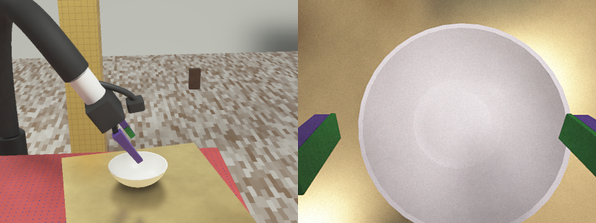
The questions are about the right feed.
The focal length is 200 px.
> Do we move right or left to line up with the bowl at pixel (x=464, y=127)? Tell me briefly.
right
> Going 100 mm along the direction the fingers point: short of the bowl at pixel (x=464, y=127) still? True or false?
false
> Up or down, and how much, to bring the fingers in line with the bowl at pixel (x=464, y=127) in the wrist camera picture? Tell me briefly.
The bowl at pixel (x=464, y=127) is 41 mm down.
